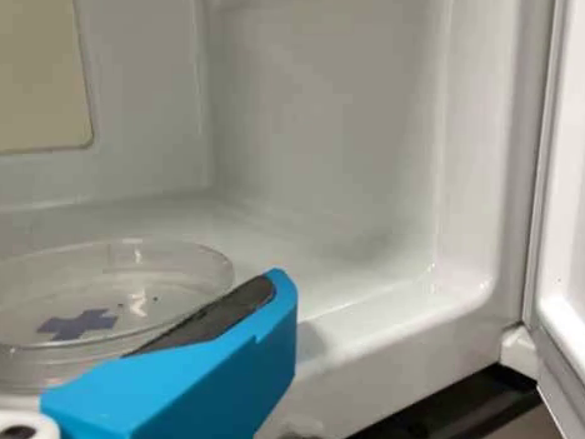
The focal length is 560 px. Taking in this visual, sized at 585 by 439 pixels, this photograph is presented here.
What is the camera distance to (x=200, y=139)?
422 millimetres

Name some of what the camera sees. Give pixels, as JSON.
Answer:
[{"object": "open incubator", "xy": [308, 73]}, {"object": "petri dish", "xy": [165, 269]}]

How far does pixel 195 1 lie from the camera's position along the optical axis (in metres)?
0.392

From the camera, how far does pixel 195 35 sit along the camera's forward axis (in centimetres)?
40.0

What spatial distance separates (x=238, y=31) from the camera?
364mm
